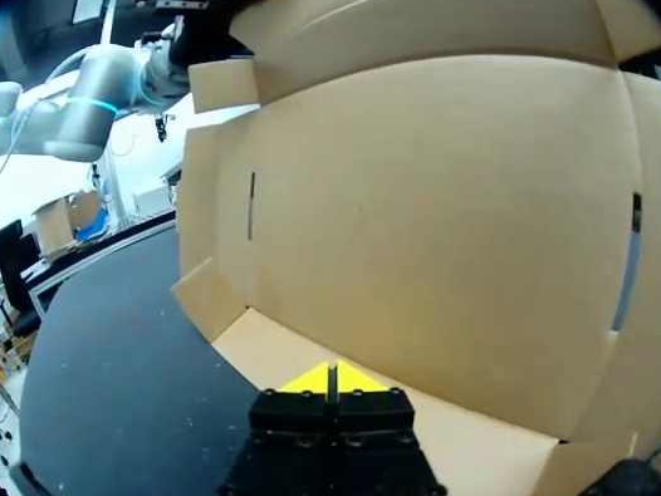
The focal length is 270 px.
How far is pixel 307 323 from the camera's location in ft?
0.466

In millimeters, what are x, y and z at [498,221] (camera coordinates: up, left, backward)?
(10, -56, -76)

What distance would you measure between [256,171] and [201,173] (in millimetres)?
60

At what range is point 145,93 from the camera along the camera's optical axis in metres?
0.259

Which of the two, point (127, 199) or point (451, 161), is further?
point (127, 199)

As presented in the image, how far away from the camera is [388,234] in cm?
10.4

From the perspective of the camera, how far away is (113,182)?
3.050 ft

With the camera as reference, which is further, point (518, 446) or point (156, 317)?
point (156, 317)

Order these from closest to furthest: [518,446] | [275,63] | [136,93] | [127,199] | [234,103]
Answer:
[518,446], [275,63], [234,103], [136,93], [127,199]

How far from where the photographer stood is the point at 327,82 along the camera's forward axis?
0.117m

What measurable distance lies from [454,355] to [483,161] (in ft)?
0.240

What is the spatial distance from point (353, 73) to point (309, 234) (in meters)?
0.084

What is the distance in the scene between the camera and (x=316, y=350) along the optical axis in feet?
0.446

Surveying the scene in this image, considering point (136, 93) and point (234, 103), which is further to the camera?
point (136, 93)

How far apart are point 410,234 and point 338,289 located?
0.149 ft

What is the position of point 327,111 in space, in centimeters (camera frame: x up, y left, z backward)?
(6.8, 0.2, -11.8)

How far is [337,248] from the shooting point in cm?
12.3

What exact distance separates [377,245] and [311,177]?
0.162 ft

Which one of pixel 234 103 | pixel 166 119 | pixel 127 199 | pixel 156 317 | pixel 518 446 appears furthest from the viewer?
pixel 166 119

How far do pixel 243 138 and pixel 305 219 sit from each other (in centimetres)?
8.5

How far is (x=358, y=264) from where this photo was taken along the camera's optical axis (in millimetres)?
116

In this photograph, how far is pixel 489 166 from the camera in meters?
0.075

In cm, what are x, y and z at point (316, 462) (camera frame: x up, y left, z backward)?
(-5.7, 0.4, -5.3)
